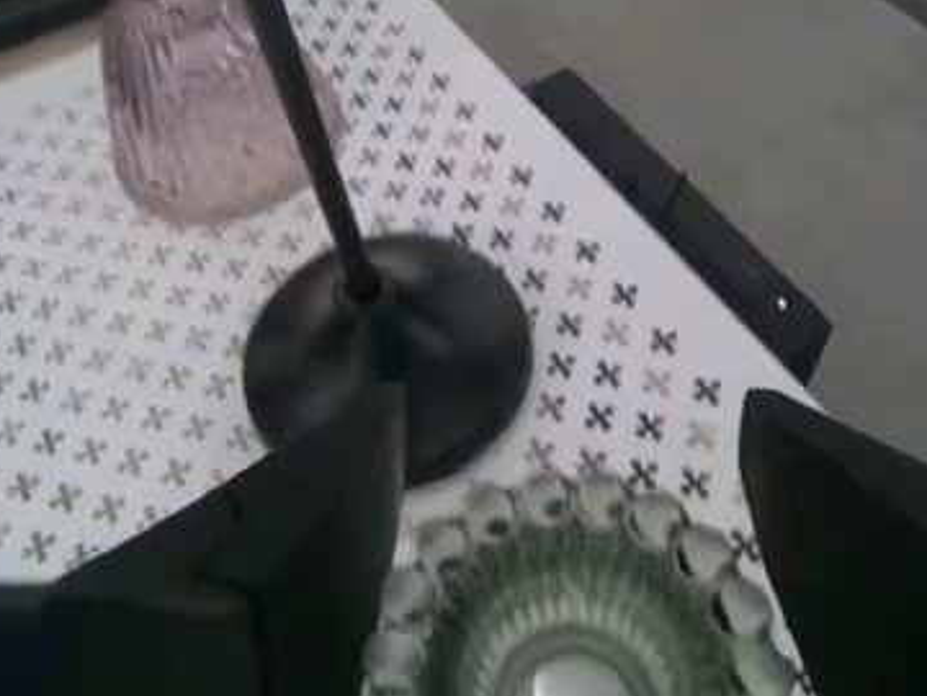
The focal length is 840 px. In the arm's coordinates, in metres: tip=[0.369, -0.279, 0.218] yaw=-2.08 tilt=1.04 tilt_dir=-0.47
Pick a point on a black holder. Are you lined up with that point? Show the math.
Black holder: at (387, 349)
Where the gripper would land if it went straight down: (573, 606)
Gap right in the image ≈ -0.038 m
Gap up in the image ≈ 0.049 m
Image right, in the arm's axes = (cos(yaw), sin(yaw)) = (cos(-2.08), sin(-2.08)) = (-0.487, -0.873)
Image up, in the arm's axes = (-sin(yaw), cos(yaw)) = (0.873, -0.487)
Move = gap right · image right + gap up · image up = -0.038 · (-0.487, -0.873) + 0.049 · (0.873, -0.487) = (0.061, 0.009) m
Goal = tip + move = (0.369, -0.279) + (0.061, 0.009) = (0.430, -0.270) m
Distance to move = √(0.061² + 0.009²) = 0.062 m
Lined up (within 0.02 m)? 0.062 ≥ 0.02, so no
